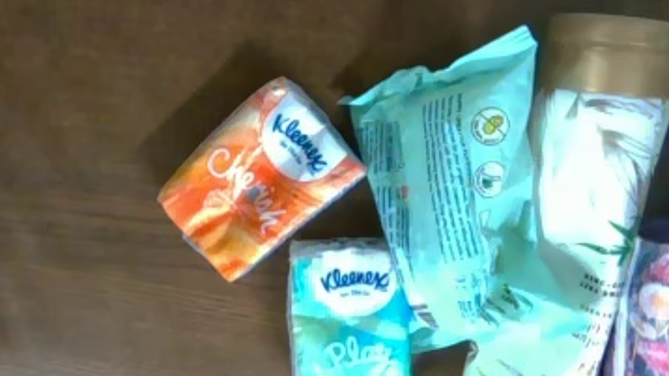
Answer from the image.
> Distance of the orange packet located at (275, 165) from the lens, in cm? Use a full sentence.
Looking through the camera, the orange packet located at (275, 165) is about 25.0 cm away.
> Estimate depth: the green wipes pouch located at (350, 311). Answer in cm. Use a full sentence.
The distance from the camera to the green wipes pouch located at (350, 311) is 25.3 cm.
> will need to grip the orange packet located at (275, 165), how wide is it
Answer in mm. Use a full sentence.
Measured across, the orange packet located at (275, 165) comes to 52 mm.
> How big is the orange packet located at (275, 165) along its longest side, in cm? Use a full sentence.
The length of the orange packet located at (275, 165) is about 7.7 cm.
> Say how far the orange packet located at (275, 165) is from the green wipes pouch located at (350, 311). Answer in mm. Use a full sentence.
A string stretched from the orange packet located at (275, 165) to the green wipes pouch located at (350, 311) would measure 68 mm.
